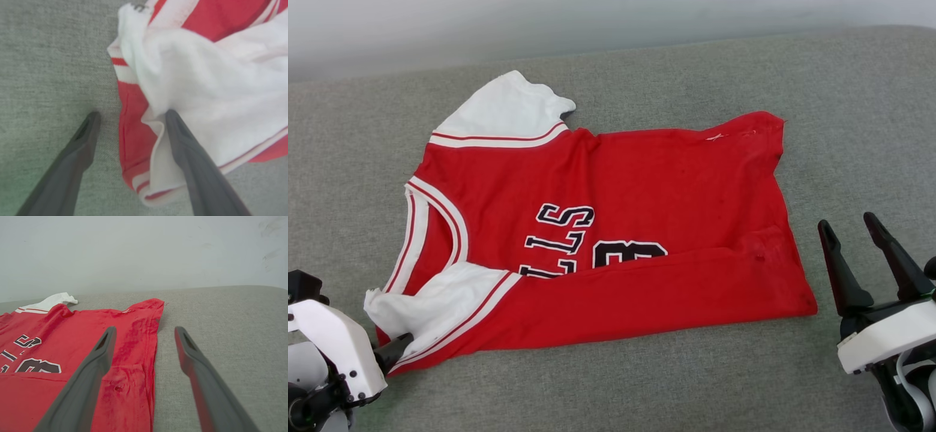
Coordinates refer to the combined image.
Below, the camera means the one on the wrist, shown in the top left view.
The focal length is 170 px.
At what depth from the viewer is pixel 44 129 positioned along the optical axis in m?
0.09

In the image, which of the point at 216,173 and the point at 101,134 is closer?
the point at 216,173

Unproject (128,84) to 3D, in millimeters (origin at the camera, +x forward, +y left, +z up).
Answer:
(92, 9, 13)

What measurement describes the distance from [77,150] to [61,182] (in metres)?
0.01

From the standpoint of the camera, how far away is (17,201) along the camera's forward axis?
88 millimetres

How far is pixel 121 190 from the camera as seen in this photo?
107 mm

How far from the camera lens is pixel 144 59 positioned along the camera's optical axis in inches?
3.28

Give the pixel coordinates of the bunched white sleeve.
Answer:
(232, 89)

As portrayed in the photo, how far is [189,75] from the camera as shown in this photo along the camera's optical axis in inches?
3.69

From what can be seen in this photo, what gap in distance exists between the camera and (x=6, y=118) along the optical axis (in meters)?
0.08

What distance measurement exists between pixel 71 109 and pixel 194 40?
0.07 metres

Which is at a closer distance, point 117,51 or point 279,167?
point 117,51

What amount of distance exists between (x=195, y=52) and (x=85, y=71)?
5.8 cm

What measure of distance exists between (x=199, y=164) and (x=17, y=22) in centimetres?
10.2

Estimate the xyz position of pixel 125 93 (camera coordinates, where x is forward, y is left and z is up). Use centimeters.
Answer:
(9.2, 1.0, 0.8)

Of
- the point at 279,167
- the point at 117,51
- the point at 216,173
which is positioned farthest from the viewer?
the point at 279,167

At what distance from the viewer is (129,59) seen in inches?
3.39

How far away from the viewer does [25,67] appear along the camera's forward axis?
0.254ft
